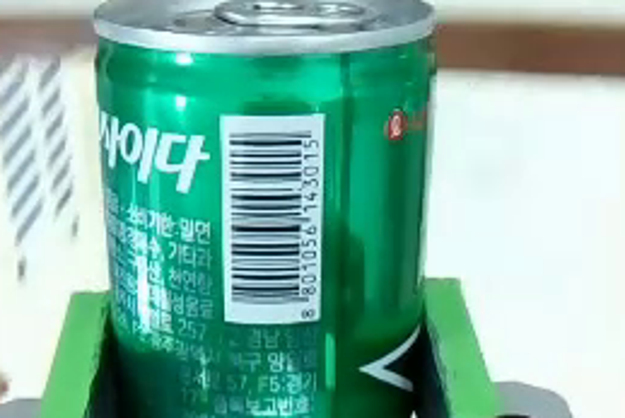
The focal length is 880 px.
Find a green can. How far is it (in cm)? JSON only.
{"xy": [264, 107], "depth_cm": 11.0}
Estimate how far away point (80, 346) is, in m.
0.126
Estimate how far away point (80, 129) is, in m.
0.382
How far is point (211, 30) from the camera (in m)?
0.111
